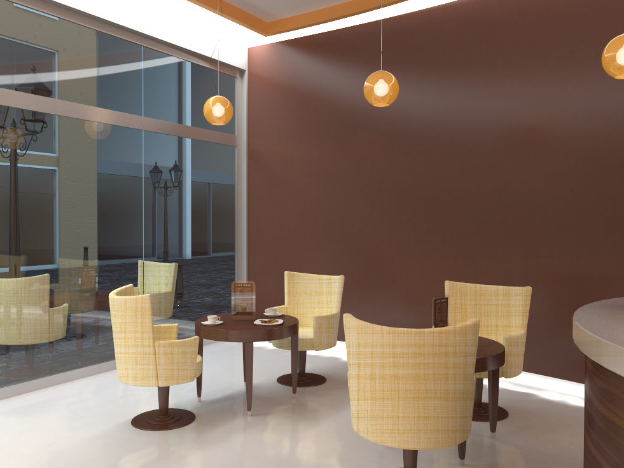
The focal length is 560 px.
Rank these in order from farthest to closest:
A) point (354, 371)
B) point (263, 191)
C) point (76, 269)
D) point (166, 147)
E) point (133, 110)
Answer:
point (263, 191), point (166, 147), point (133, 110), point (76, 269), point (354, 371)

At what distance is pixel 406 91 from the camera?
6165mm

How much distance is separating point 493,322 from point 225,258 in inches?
143

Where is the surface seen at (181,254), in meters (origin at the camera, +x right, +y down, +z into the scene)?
(-1.52, 0.24, 6.57)

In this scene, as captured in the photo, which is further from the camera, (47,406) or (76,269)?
(76,269)

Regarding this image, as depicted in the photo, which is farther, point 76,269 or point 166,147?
point 166,147

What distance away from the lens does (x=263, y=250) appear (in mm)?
7318

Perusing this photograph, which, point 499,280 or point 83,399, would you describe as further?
point 499,280

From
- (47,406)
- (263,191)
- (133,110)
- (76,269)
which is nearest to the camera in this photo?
(47,406)

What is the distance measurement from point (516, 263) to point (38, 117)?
4616 millimetres

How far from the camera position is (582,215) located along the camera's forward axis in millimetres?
4945

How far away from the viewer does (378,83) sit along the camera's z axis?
4.58 metres

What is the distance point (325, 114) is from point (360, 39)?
37.1 inches

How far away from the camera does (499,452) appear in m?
3.73

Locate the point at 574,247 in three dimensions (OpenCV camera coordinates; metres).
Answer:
(2.33, 0.12, 5.00)

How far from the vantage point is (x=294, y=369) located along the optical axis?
4.84 metres

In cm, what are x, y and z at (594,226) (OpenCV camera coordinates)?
(244, -7, 487)

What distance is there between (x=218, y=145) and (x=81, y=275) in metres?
2.46

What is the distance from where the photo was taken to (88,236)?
551cm

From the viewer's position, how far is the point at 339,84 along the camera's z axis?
6.66 metres

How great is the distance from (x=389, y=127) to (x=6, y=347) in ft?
14.3

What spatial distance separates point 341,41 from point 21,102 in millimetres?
3531

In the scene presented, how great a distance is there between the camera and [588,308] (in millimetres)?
2766
